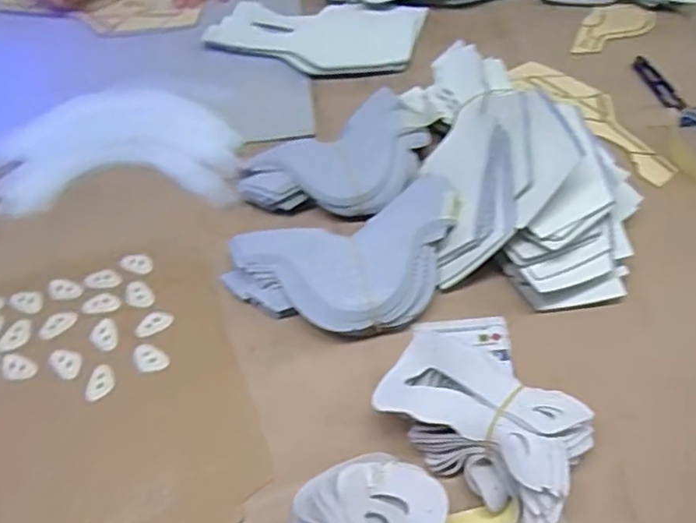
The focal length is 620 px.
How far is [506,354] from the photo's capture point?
0.465 meters

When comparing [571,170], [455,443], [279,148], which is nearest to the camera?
[455,443]

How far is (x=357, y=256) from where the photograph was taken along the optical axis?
0.467 metres

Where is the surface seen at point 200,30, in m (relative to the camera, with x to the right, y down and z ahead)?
(-0.151, -0.238, 0.673)

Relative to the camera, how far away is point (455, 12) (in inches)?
27.69

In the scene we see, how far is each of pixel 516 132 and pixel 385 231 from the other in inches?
5.29

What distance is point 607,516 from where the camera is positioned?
39.7cm

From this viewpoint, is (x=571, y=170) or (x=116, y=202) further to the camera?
(x=116, y=202)

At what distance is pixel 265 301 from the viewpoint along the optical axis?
0.474 meters

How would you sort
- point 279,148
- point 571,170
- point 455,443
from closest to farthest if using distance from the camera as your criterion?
point 455,443, point 571,170, point 279,148

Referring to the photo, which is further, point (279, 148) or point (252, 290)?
point (279, 148)

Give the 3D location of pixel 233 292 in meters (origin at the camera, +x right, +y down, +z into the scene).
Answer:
(-0.086, 0.024, 0.490)

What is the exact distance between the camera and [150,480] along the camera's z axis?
417 millimetres

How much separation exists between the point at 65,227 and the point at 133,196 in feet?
0.190

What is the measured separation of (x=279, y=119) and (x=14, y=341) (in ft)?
0.946

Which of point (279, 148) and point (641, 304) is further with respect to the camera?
point (279, 148)

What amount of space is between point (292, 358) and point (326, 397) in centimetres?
4.1

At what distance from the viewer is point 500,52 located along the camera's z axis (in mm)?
680

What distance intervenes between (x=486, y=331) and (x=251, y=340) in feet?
0.583

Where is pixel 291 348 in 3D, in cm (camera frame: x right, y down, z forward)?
(-4.1, 6.5, 46.7)

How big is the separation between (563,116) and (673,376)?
21.9cm

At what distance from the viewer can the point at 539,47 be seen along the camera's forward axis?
26.82 inches

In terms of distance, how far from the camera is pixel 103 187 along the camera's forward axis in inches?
21.80
